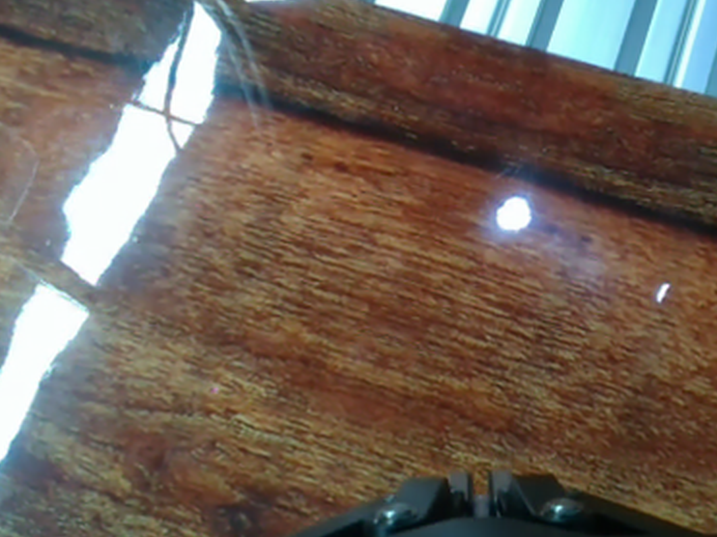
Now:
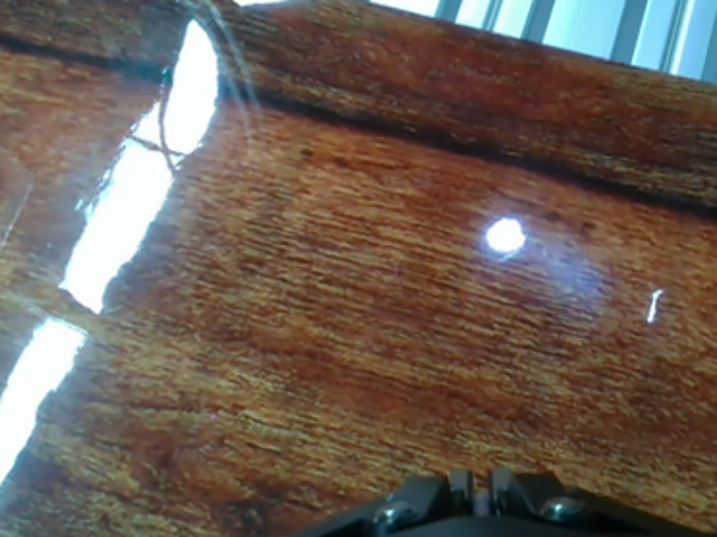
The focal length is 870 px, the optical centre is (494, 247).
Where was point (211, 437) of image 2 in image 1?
[203, 440]
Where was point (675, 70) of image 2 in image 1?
[679, 83]
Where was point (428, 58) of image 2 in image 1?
[431, 63]
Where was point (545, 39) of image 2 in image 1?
[550, 48]
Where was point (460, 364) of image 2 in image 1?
[452, 374]
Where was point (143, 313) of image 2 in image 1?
[140, 314]
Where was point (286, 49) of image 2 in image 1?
[289, 49]
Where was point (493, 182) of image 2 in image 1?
[492, 192]
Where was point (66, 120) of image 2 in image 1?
[68, 116]
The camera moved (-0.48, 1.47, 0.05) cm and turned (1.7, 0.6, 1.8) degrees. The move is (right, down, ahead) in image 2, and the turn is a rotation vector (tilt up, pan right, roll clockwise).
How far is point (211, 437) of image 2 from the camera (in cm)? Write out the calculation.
Match in image 1: (203, 440)
Lens distortion: small
With the camera's turn undone = (203, 440) rotated by (-1.7, -0.6, -1.8) degrees = (197, 477)
Disparity in y = 477 − 437 = 40 px
Pixels from centre = 477 − 247 = 230 px
Depth = (focal length × move down − pixels from centre × move ahead) / disparity = (870 × 1.47 − 230 × 0.05) / 40 = (1278.9 − 11.5) / 40 = 1267.4 / 40 = 31.7 cm
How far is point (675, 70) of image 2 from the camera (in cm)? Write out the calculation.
Match in image 1: (679, 83)
Lens distortion: small
With the camera's turn undone = (679, 83) rotated by (-1.7, -0.6, -1.8) degrees = (664, 104)
Disparity in y = 104 − 70 = 34 px
Pixels from centre = 104 − 247 = -143 px
Depth = (focal length × move down − pixels from centre × move ahead) / disparity = (870 × 1.47 − (-143) × 0.05) / 34 = (1278.9 − (-7.15)) / 34 = 1286.05 / 34 = 37.8 cm
